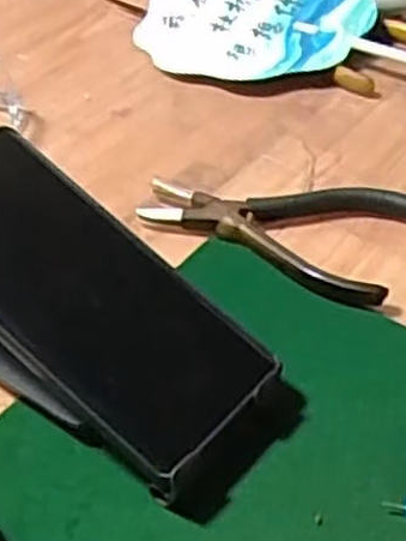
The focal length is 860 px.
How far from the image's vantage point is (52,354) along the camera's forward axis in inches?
13.00

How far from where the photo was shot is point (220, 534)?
1.040 feet

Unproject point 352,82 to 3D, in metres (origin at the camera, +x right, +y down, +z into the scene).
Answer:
(0.092, -0.115, 0.539)

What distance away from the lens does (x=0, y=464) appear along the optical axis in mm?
347

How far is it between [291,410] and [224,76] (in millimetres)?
262

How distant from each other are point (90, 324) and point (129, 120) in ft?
0.715

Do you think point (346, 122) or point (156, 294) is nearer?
point (156, 294)

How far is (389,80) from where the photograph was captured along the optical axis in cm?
54.6

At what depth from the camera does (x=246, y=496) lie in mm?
330

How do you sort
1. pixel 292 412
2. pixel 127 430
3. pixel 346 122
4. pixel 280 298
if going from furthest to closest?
1. pixel 346 122
2. pixel 280 298
3. pixel 292 412
4. pixel 127 430

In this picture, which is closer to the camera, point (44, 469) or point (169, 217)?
point (44, 469)

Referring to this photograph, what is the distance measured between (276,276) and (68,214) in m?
0.108

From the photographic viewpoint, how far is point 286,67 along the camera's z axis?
0.545 meters

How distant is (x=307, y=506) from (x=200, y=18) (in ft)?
1.245

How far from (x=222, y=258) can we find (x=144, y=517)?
0.496 feet

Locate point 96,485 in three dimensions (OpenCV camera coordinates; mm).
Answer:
(-42, 85, 337)

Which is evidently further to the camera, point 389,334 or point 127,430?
point 389,334

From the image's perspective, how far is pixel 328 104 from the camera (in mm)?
533

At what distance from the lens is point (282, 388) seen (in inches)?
14.40

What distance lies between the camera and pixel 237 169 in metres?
0.485

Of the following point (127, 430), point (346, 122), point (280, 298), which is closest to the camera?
point (127, 430)

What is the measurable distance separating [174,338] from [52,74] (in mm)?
281

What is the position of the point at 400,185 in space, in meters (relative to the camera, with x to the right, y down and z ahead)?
(0.108, -0.046, 0.472)
